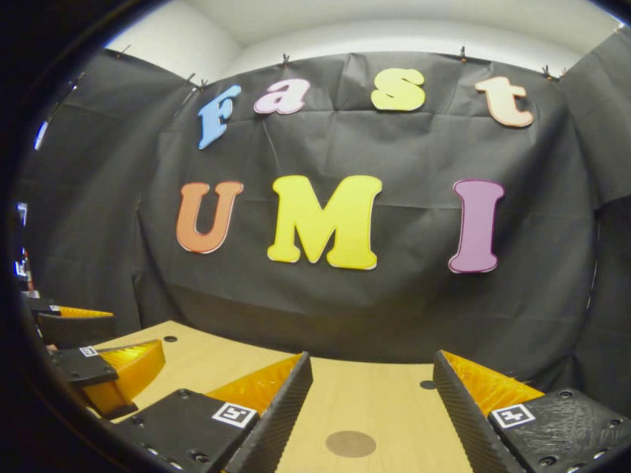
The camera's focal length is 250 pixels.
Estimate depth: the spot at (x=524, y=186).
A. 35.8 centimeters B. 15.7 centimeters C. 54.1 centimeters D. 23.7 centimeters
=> C
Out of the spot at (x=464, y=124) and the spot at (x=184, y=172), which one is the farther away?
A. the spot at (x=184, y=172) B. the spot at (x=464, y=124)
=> A
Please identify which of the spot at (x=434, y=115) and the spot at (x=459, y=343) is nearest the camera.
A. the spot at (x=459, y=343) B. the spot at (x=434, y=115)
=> A
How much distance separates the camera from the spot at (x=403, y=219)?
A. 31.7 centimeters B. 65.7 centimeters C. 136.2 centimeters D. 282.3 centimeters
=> B
